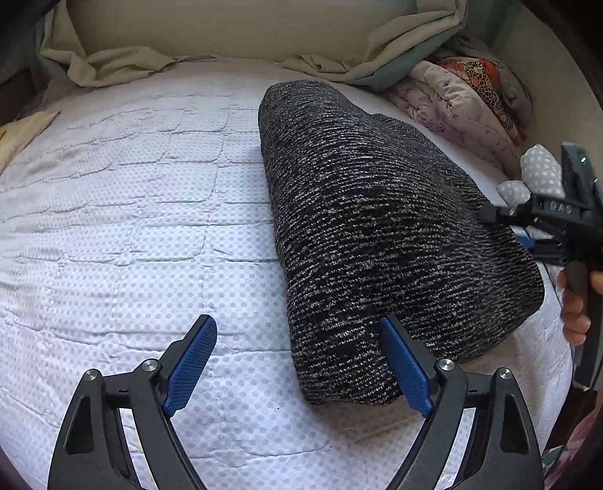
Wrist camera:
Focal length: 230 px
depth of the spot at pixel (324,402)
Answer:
~12.1 cm
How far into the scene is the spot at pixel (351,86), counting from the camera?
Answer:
~53.0 cm
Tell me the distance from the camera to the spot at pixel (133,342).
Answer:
~11.7 cm
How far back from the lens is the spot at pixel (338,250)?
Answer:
~10.6 cm
